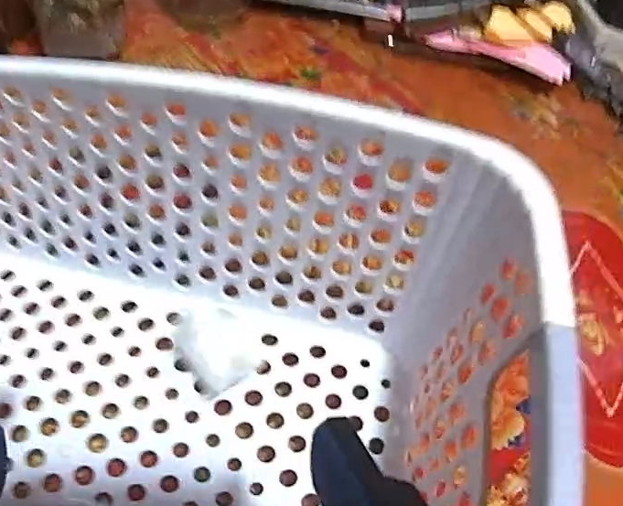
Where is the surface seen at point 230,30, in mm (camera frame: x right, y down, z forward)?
(-59, -185, 441)

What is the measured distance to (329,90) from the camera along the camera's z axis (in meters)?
0.41

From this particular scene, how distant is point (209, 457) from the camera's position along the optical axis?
0.714 feet

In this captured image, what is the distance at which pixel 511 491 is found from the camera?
23.7 cm

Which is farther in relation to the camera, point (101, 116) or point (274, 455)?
point (274, 455)

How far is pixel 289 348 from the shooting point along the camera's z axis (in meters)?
0.26

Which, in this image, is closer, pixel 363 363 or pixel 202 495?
pixel 202 495

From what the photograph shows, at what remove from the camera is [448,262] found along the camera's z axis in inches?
8.37

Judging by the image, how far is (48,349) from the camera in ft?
0.77

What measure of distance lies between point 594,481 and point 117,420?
237 millimetres

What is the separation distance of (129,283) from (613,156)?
1.257 feet

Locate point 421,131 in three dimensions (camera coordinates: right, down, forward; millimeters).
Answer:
(38, -40, 185)

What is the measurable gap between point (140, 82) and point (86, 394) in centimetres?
13.4

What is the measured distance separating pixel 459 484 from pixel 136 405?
0.14 meters

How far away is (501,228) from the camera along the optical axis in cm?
18.2

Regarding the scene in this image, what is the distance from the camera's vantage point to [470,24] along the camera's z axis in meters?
0.44

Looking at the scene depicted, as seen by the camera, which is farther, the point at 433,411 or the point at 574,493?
the point at 433,411

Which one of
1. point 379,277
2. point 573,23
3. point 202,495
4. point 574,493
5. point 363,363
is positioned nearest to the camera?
point 574,493

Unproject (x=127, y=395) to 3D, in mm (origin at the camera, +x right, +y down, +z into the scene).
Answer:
(-78, 62, 227)

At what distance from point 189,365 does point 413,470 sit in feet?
0.35

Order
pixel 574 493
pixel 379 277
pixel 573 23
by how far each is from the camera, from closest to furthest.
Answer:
pixel 574 493
pixel 379 277
pixel 573 23

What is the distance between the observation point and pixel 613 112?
1.489 ft

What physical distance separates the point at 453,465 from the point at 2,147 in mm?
221
